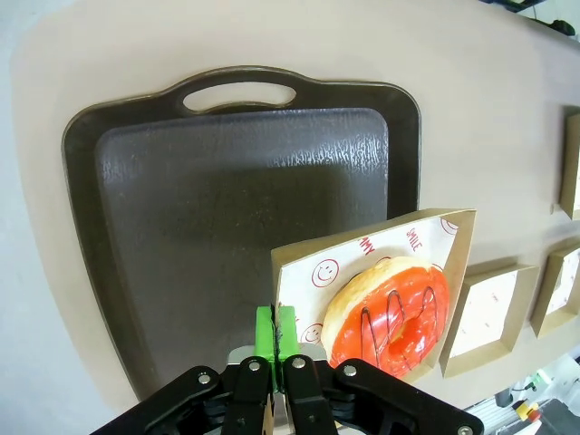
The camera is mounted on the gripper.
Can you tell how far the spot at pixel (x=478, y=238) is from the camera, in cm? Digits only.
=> 33.4
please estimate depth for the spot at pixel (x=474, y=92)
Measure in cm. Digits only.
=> 27.9
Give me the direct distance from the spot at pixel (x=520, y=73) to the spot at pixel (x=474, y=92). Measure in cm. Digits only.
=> 8.6
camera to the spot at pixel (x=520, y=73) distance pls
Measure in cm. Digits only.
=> 27.9
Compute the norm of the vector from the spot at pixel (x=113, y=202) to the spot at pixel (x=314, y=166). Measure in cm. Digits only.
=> 17.4
